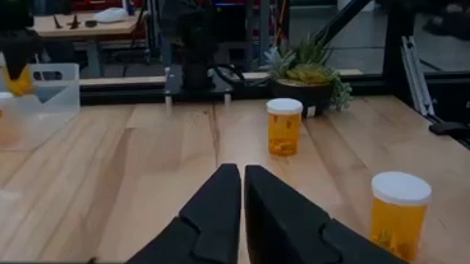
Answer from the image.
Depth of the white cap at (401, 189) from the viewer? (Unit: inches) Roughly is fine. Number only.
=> 13
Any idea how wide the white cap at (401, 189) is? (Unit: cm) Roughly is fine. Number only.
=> 5
